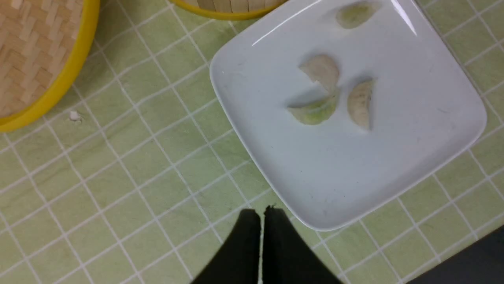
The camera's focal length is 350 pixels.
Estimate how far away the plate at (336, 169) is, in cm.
37.7
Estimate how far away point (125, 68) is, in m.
0.405
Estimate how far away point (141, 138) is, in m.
0.400
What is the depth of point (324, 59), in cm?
39.4
